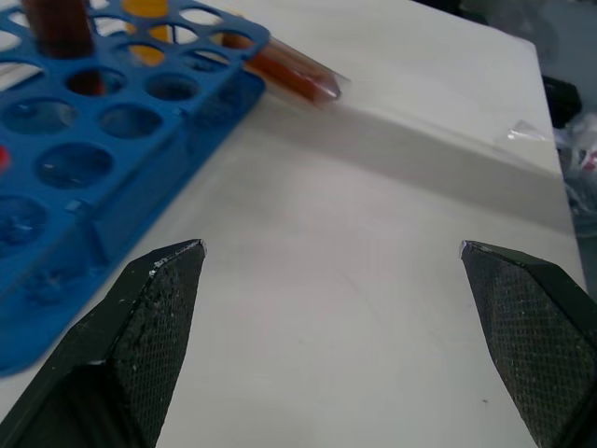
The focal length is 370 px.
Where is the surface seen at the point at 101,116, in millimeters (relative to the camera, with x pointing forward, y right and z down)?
(176, -96, -53)

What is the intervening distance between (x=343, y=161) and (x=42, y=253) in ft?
0.617

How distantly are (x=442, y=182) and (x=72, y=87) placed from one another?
239mm

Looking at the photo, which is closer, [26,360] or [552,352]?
[552,352]

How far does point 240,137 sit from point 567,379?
0.230 m

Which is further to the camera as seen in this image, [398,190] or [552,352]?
[398,190]

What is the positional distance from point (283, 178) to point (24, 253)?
146 mm

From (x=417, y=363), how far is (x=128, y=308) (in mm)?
147

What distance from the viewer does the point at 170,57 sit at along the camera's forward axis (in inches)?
8.50

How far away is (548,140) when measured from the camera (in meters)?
0.335

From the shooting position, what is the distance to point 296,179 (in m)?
0.239

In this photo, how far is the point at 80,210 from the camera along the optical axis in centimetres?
14.1

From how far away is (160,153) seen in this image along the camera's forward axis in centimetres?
18.0

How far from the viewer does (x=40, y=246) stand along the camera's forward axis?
0.417 ft

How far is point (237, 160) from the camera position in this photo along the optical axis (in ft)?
0.792

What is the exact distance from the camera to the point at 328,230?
216mm

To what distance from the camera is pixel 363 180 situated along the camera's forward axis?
0.822 feet

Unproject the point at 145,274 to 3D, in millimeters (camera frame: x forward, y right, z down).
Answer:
(71, -30, 10)

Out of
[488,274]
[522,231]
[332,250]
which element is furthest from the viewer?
[522,231]

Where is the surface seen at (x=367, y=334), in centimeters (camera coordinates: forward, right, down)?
(17.8, 3.3, 5.3)

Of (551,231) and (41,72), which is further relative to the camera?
(551,231)

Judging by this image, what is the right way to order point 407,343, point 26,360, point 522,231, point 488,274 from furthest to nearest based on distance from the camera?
1. point 522,231
2. point 407,343
3. point 26,360
4. point 488,274

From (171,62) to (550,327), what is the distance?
0.221 m
